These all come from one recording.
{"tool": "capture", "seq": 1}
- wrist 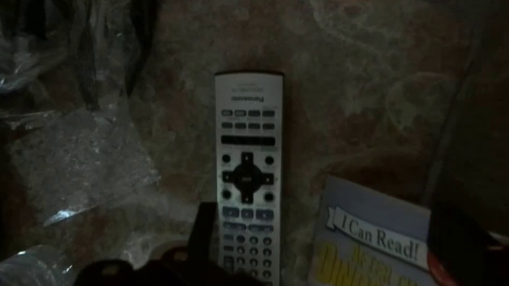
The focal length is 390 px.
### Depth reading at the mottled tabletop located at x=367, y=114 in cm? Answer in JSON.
{"result_cm": 28}

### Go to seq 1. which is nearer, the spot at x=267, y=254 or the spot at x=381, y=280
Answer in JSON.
{"result": "spot at x=381, y=280"}

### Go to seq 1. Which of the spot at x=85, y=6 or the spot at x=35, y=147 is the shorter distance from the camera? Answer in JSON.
{"result": "spot at x=85, y=6"}

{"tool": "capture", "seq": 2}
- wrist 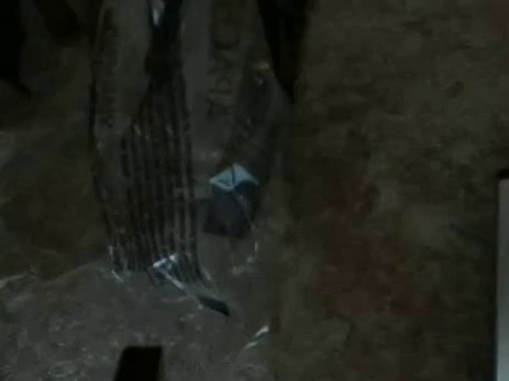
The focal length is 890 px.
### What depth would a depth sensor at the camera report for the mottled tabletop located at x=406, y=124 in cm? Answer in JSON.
{"result_cm": 26}

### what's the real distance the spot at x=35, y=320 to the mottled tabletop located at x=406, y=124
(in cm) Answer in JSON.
{"result_cm": 12}

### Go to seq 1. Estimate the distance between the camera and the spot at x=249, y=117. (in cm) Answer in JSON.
{"result_cm": 28}

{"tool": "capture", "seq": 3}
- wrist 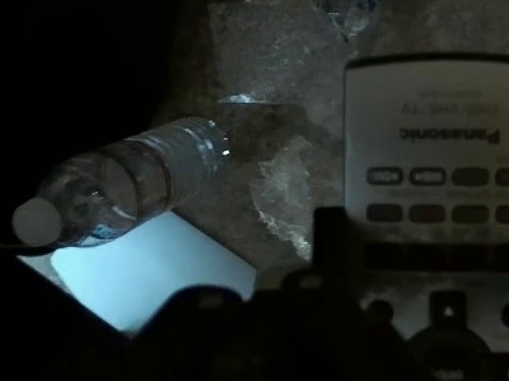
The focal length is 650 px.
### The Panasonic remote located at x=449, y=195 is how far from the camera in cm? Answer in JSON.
{"result_cm": 15}

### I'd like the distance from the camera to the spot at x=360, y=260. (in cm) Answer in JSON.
{"result_cm": 16}

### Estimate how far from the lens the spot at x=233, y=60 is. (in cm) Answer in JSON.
{"result_cm": 52}

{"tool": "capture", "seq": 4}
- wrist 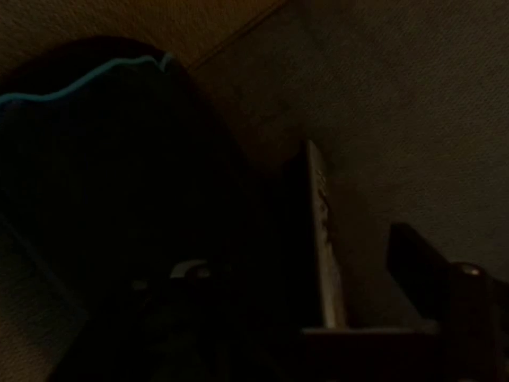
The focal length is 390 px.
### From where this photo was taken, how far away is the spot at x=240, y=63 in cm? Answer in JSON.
{"result_cm": 34}

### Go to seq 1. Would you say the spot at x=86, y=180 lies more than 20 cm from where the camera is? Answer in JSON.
{"result": true}

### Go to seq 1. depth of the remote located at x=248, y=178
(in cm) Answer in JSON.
{"result_cm": 28}

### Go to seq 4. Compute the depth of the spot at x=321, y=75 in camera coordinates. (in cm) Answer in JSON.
{"result_cm": 32}

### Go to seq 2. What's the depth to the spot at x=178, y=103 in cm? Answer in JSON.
{"result_cm": 22}

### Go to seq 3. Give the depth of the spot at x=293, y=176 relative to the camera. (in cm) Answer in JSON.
{"result_cm": 52}

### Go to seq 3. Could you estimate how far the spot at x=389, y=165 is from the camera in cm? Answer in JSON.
{"result_cm": 15}

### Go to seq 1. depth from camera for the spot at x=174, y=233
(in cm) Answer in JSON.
{"result_cm": 32}

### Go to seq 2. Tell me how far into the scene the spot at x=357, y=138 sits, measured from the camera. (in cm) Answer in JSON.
{"result_cm": 26}

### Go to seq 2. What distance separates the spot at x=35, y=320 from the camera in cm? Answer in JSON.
{"result_cm": 27}

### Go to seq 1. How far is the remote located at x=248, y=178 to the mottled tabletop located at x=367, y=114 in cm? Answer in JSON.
{"result_cm": 10}

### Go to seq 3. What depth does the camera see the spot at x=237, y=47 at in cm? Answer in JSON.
{"result_cm": 51}

